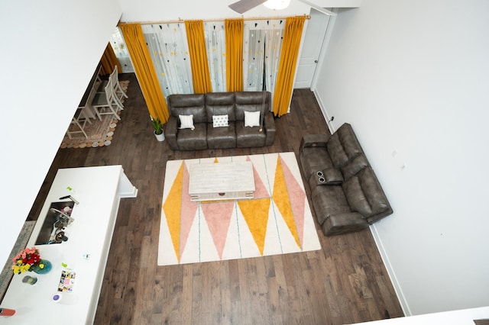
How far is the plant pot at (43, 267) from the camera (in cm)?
282.2
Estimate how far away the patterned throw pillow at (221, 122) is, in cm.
489.1
